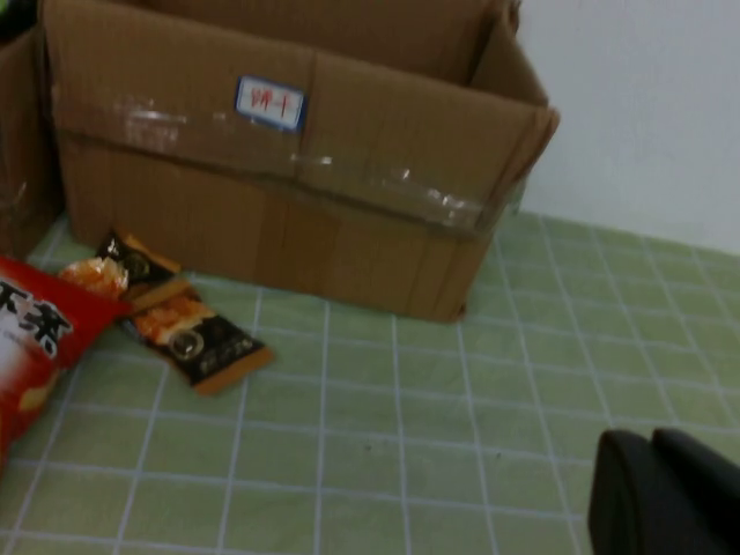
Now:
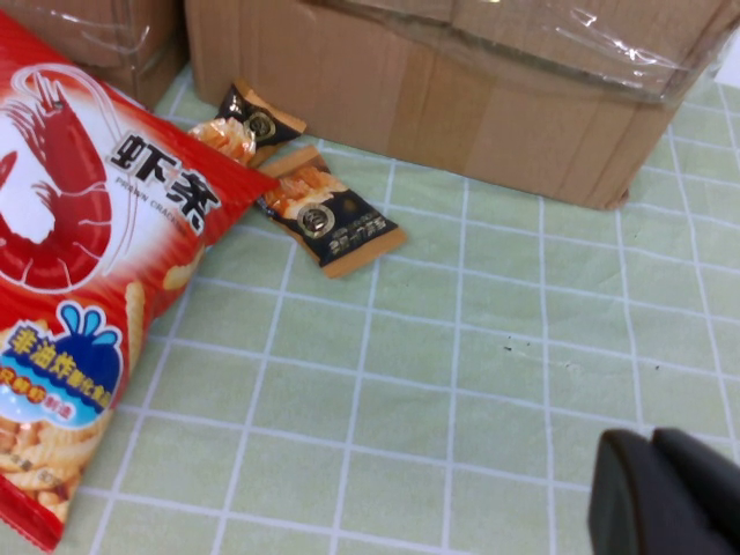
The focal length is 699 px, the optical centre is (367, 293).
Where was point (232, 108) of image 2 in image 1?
[110, 249]
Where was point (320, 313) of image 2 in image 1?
[192, 429]
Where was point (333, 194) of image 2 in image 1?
[202, 320]
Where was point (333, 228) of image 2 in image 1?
[202, 350]
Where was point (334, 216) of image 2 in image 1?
[203, 340]
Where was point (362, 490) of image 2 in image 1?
out of view
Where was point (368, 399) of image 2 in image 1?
[238, 505]
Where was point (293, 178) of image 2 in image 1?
[164, 308]
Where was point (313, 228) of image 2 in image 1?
[184, 351]
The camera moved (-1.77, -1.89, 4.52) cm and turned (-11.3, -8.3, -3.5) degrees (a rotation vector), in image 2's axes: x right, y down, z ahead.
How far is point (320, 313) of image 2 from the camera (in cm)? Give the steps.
In image 1: (192, 429)
Lens distortion: small
Corrected for the turn = (192, 429) rotated by (11.3, 8.3, 3.5) degrees = (295, 280)
Disparity in y = 280 - 313 = -33 px
Pixels from centre = 280 - 293 = -13 px
Depth = (focal length · move down - pixels from centre · move ahead) / disparity = (699 · (-1.89) - (-13) · 4.52) / (-33) = (-1321.11 - (-58.76)) / (-33) = -1262.35 / (-33) = 38.3 cm
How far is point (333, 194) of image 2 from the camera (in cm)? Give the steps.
In image 1: (202, 320)
Lens distortion: small
Corrected for the turn = (202, 320) rotated by (11.3, 8.3, 3.5) degrees = (308, 175)
Disparity in x = 308 - 333 = -25 px
Pixels from centre = 308 - 367 = -59 px
Depth = (focal length · move right - pixels from centre · move ahead) / disparity = (699 · (-1.77) - (-59) · 4.52) / (-25) = (-1237.23 - (-266.68)) / (-25) = -970.55 / (-25) = 38.8 cm
